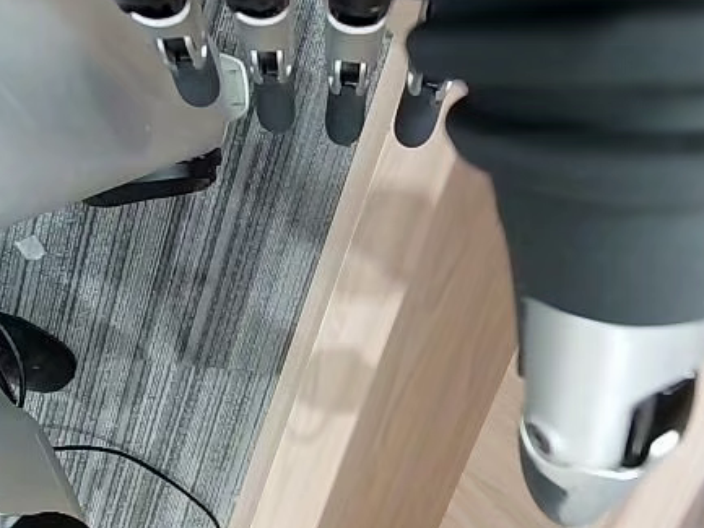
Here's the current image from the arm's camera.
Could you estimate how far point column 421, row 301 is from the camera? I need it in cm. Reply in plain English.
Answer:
The depth is 70.2 cm.
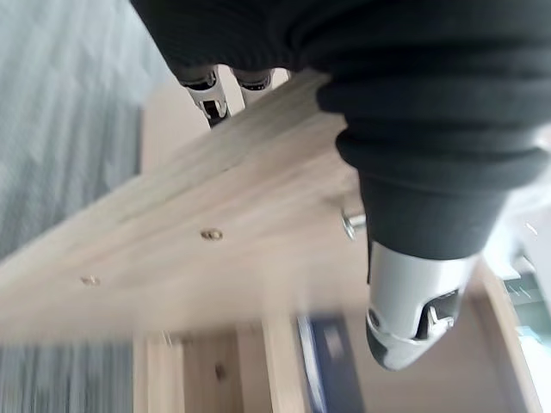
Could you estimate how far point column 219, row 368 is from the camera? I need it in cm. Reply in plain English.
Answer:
The depth is 71.5 cm.
